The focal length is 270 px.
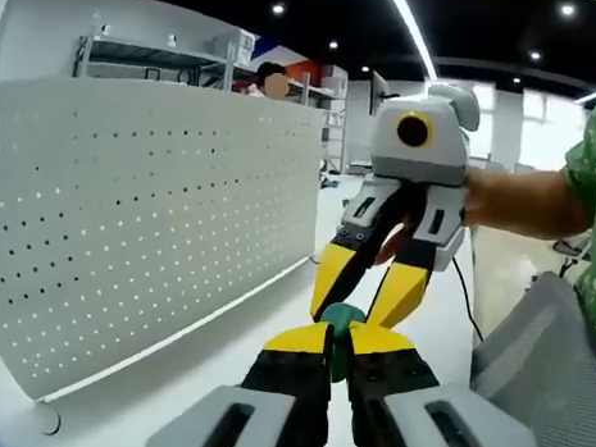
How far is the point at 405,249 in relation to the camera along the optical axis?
0.15 m

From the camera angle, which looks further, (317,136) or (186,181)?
(317,136)

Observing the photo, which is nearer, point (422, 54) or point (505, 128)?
point (422, 54)

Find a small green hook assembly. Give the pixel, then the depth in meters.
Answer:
[340, 324], 0.119 meters

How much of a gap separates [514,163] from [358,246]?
5813 mm

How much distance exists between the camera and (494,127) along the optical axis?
4158mm

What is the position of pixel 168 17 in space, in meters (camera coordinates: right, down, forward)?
(-1.530, -2.164, 2.075)

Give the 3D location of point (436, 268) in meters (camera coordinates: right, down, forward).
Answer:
(0.084, 0.030, 0.150)

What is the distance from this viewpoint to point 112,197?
0.866 feet

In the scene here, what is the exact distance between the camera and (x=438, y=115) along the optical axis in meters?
0.15

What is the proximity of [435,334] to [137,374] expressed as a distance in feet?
1.55

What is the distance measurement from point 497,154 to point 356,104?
323.2 centimetres

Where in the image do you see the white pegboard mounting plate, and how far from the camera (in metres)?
[133, 228], 0.297 metres

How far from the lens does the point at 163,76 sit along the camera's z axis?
92.16 inches

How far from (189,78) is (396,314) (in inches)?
128.04

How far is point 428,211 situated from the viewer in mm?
166

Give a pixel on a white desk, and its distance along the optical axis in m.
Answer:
(172, 395), 0.274 m

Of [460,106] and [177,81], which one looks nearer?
[460,106]

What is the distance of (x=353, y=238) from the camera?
170 mm

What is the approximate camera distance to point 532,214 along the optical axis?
0.23 meters
